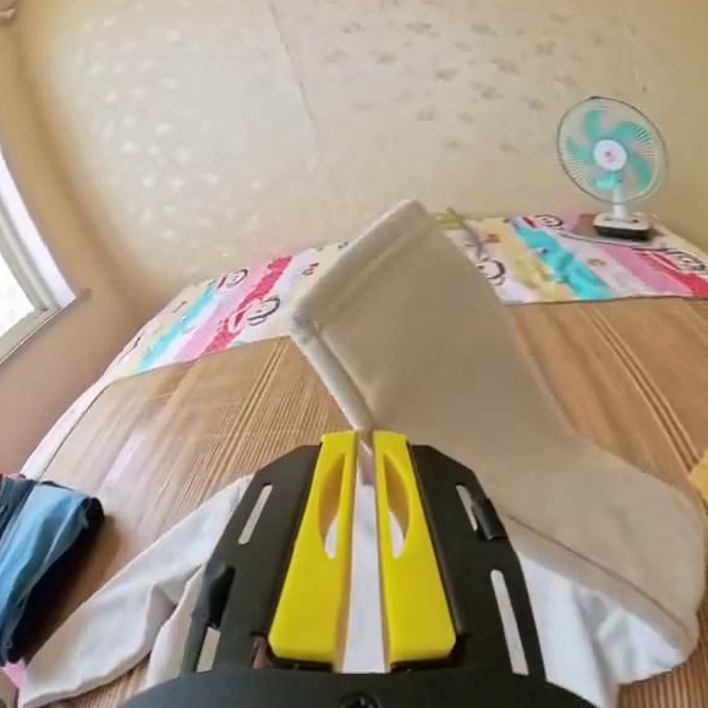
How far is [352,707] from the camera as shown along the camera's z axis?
0.033 m

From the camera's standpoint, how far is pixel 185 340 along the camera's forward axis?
0.988 metres

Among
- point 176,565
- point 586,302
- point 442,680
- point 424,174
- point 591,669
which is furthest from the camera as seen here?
point 424,174

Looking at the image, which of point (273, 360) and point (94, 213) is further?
point (94, 213)

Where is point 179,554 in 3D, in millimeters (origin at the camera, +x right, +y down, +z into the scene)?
(-226, 239, 345)

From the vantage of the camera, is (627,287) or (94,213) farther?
(94,213)

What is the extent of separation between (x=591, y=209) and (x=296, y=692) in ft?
5.107

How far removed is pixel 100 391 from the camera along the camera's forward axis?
906mm

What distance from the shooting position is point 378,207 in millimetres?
1293

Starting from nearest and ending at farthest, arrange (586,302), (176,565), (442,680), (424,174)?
(442,680) → (176,565) → (586,302) → (424,174)

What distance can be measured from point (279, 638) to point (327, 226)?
1.431 meters

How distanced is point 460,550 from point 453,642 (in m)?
0.023

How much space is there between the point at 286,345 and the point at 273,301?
0.313 meters

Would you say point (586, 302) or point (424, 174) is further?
point (424, 174)

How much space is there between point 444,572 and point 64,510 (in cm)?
58.2

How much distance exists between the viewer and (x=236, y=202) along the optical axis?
1.350m

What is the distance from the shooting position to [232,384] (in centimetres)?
67.2

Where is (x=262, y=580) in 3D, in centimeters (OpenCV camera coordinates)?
(-2.0, 4.7, 6.0)

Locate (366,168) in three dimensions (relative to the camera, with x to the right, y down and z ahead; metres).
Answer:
(0.043, -0.698, 1.220)

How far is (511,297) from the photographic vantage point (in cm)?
68.7

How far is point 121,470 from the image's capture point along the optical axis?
542 mm

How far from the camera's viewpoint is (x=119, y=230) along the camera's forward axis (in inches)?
57.19

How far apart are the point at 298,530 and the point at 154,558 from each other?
0.431 metres
